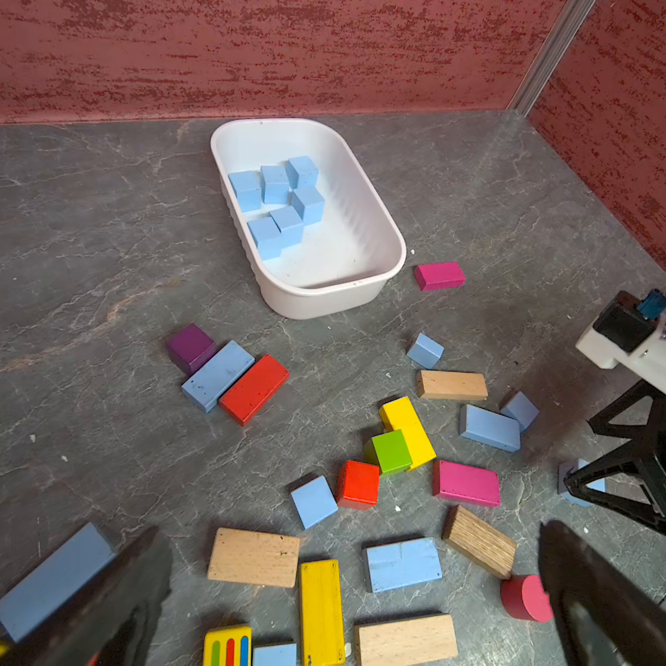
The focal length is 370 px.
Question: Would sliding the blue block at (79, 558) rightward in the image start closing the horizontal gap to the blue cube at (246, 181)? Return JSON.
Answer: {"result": "yes"}

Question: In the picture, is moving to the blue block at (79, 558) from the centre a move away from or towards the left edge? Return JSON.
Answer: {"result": "towards"}

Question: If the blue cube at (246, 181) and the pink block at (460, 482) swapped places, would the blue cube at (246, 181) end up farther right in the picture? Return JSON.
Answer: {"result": "yes"}

